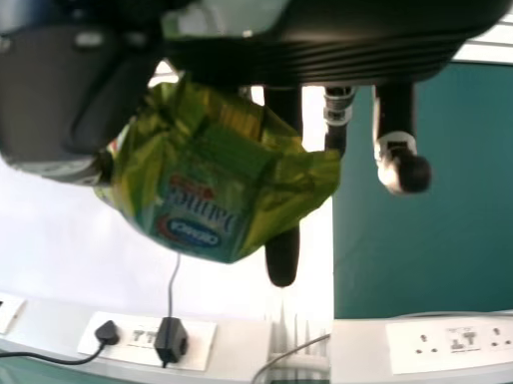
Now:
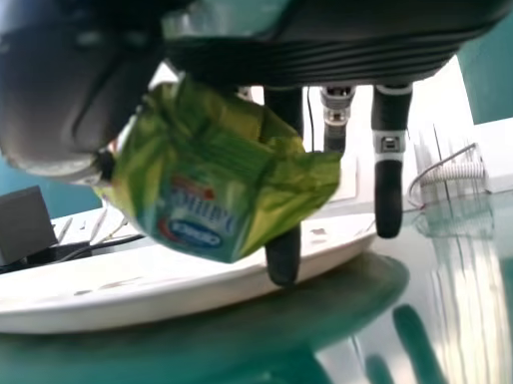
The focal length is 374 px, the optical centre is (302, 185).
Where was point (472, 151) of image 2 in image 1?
[327, 341]
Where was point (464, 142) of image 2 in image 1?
[321, 331]
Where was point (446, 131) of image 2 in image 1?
[306, 316]
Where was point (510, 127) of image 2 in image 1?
[364, 330]
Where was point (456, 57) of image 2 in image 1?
[331, 249]
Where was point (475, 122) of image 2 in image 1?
[335, 315]
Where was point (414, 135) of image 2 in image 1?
[277, 310]
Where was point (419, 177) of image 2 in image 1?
[269, 364]
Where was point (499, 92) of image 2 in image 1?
[363, 291]
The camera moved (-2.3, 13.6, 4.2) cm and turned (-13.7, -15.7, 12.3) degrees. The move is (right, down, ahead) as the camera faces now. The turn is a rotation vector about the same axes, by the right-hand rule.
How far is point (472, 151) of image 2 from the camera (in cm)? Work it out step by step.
In image 1: (327, 341)
Lens distortion: too large to triangulate
Estimated depth: about 53.0 cm
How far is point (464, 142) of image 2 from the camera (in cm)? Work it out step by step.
In image 1: (321, 331)
Lens distortion: too large to triangulate
Estimated depth: about 55.2 cm
